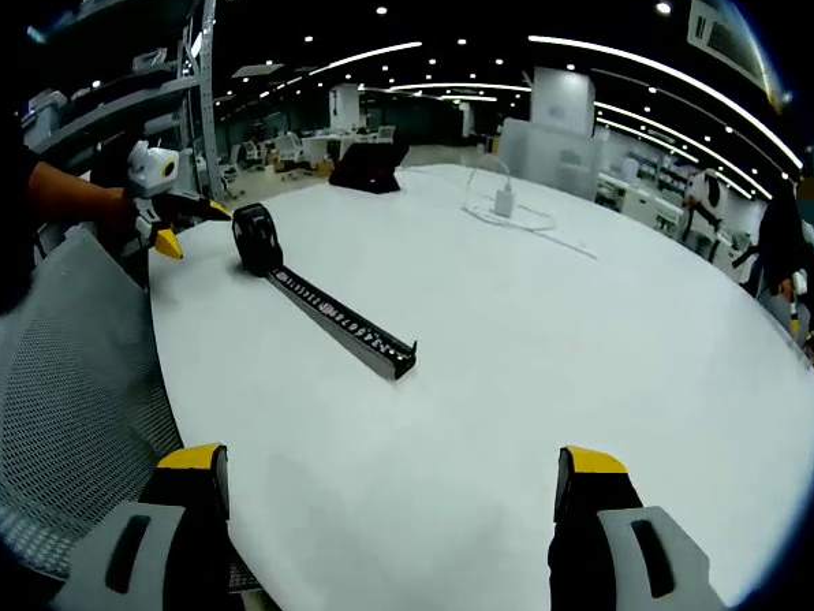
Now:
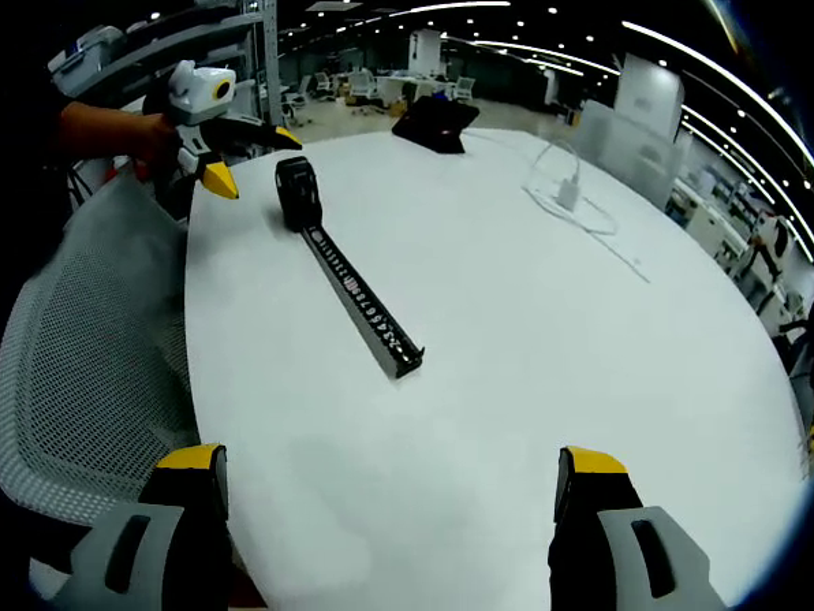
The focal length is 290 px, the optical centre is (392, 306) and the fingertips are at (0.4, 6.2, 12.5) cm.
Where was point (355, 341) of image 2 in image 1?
[341, 355]
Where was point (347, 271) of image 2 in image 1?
[320, 299]
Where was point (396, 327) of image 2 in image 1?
[382, 333]
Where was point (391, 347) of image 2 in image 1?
[383, 352]
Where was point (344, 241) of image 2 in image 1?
[310, 273]
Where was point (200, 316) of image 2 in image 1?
[173, 351]
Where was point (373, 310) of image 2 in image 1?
[355, 326]
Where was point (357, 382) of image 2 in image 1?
[349, 390]
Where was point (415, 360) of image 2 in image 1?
[410, 357]
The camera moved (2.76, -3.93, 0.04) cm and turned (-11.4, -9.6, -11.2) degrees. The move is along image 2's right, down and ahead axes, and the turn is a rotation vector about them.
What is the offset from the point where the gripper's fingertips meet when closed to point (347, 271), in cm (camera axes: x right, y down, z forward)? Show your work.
In image 1: (320, 299)
Lens distortion: small
Corrected for the turn = (320, 299) rotated by (11.4, 9.6, 11.2) degrees = (377, 232)
Disparity in y = 232 - 271 = -39 px
Pixels from centre = 232 - 306 = -74 px
Depth = (focal length * move down - pixels from centre * move ahead) / disparity = (290 * (-3.93) - (-74) * 0.04) / (-39) = (-1139.7 - (-2.96)) / (-39) = -1136.74 / (-39) = 29.1 cm
Right of the camera = (x - centre x) * depth / focal length = (347 - 392) * 29.1 / 290 = -4.5 cm
Down from the camera = (y - centre y) * depth / focal length = (271 - 306) * 29.1 / 290 = -3.5 cm
Offset = (right, down, depth) - fingertips = (-4.5, -3.5, 29.1) - (0.4, 6.2, 12.5) = (-4.9, -9.7, 16.6) cm
Between the fingers? no
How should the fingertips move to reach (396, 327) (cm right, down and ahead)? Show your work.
In image 1: (382, 333)
Lens distortion: small
Corrected for the turn = (382, 333) rotated by (11.4, 9.6, 11.2) degrees = (431, 278)
Disparity in y = 278 - 327 = -49 px
Pixels from centre = 278 - 306 = -28 px
Depth = (focal length * move down - pixels from centre * move ahead) / disparity = (290 * (-3.93) - (-28) * 0.04) / (-49) = (-1139.7 - (-1.12)) / (-49) = -1138.58 / (-49) = 23.2 cm
Right of the camera = (x - centre x) * depth / focal length = (396 - 392) * 23.2 / 290 = 0.3 cm
Down from the camera = (y - centre y) * depth / focal length = (327 - 306) * 23.2 / 290 = 1.7 cm
Offset = (right, down, depth) - fingertips = (0.3, 1.7, 23.2) - (0.4, 6.2, 12.5) = (-0.1, -4.5, 10.7) cm
Between the fingers? no
